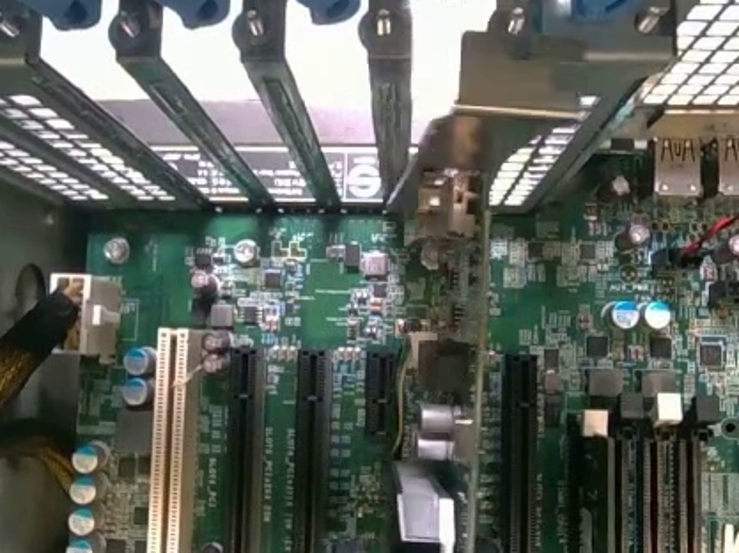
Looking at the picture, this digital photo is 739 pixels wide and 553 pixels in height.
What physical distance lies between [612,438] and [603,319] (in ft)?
0.12

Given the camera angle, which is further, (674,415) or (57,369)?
(57,369)

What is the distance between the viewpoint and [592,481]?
20.0 cm

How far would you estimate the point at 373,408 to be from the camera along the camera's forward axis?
209 mm

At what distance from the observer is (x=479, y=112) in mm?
124

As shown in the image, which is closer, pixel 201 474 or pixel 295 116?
pixel 295 116

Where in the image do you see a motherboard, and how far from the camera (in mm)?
(272,282), 219 mm

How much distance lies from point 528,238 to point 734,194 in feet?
0.19

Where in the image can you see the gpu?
[443,397]

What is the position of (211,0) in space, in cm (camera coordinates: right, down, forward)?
(-2.4, -4.2, 10.6)

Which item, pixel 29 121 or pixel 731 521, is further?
pixel 731 521

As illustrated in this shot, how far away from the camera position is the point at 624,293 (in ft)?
0.70

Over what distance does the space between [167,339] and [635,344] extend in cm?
14.0

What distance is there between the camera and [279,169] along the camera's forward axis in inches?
7.20

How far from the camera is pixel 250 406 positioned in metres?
0.21

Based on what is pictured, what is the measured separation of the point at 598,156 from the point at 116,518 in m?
0.18

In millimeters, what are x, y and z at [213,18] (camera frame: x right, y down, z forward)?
(-24, -40, 110)

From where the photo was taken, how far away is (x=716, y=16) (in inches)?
5.40

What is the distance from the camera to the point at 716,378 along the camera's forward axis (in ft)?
0.68
